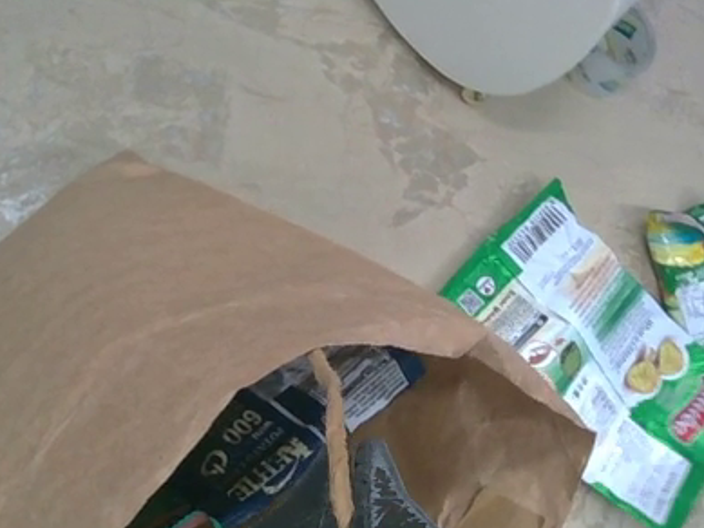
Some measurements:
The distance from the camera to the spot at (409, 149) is 0.627 metres.
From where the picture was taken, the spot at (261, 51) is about 0.600 metres away.
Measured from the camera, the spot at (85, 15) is 0.554 metres away.
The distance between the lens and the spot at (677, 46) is 0.800 metres.
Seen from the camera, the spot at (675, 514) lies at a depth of 0.600 metres.
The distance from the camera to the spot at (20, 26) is 0.533 metres.
